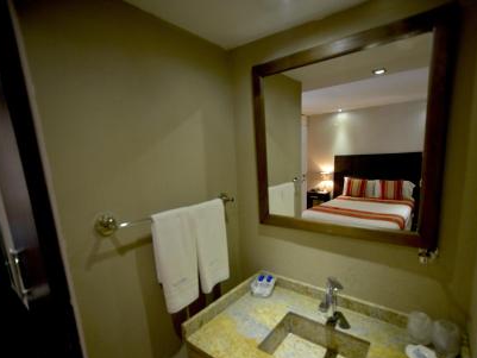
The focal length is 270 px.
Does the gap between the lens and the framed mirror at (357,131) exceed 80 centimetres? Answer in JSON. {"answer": true}
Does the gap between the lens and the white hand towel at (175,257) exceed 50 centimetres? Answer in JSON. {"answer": true}
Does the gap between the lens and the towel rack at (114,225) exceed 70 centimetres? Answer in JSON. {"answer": true}
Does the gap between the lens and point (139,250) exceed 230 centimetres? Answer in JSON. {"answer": false}
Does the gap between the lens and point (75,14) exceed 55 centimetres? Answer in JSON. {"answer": true}
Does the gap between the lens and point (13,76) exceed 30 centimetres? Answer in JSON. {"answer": true}
